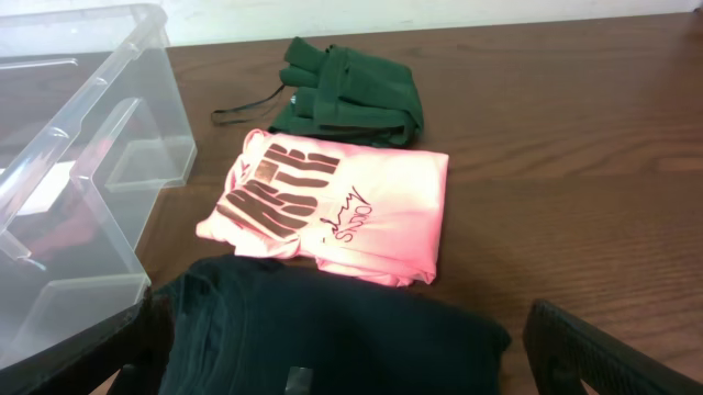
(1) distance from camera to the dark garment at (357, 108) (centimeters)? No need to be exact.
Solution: 31 cm
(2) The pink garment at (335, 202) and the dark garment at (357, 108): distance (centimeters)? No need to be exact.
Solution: 9 cm
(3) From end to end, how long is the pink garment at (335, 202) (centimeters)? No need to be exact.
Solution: 16 cm
